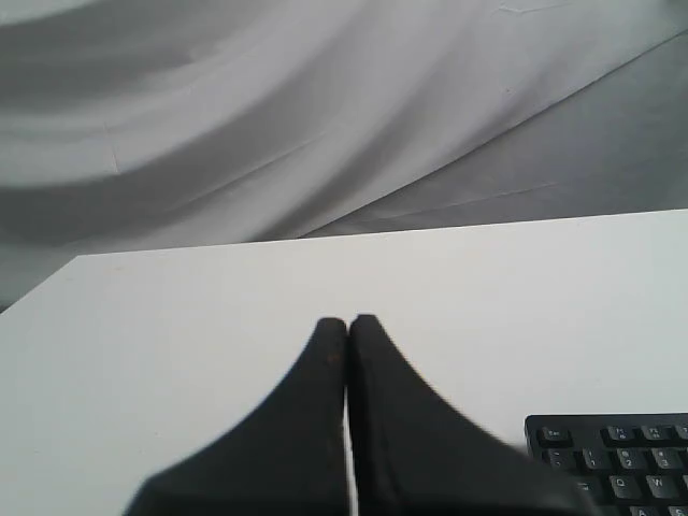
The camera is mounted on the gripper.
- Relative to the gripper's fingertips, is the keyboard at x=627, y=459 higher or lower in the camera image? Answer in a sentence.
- The keyboard at x=627, y=459 is lower in the camera image.
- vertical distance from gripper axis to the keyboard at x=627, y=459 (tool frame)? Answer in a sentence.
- The vertical component of the keyboard's offset from the gripper axis, in the wrist image, is 0.144 meters down.
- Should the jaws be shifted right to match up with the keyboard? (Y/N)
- Y
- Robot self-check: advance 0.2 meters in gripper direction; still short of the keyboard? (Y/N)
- N
